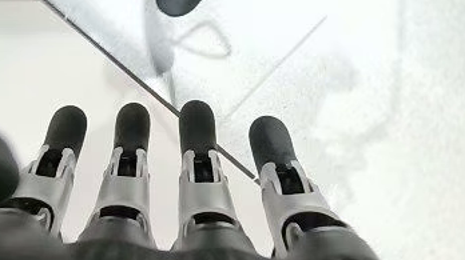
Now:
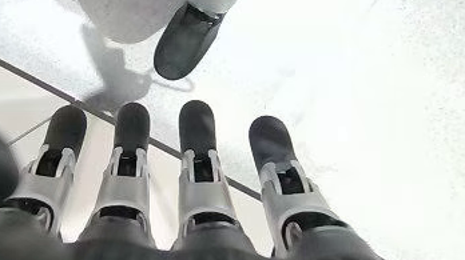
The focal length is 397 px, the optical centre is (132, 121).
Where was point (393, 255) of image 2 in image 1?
hidden
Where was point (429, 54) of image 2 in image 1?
[418, 33]
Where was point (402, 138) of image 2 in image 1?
[368, 115]
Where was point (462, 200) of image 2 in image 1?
[411, 191]
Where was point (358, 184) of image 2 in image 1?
[313, 153]
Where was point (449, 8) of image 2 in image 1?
out of view
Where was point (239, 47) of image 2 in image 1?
out of view
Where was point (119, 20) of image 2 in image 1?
out of view
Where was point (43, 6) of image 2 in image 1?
out of view
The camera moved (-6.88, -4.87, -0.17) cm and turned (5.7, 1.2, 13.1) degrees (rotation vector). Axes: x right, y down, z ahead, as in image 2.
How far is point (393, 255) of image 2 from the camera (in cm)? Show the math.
Match in image 1: hidden, so can't triangulate
Depth ≈ 59.4 cm
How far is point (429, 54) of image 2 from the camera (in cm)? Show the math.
Match in image 1: (418, 33)
Lens distortion: small
Corrected for the turn = (418, 33) rotated by (-5.7, -1.2, -13.1) degrees = (377, 15)
Disparity in x = 377 − 429 = -52 px
Pixels from centre = 377 − 132 = 245 px
Depth = (focal length × move right − pixels from centre × move ahead) / disparity = (397 × (-6.88) − 245 × (-0.17)) / (-52) = (-2731.36 − (-41.65)) / (-52) = -2689.71 / (-52) = 51.7 cm
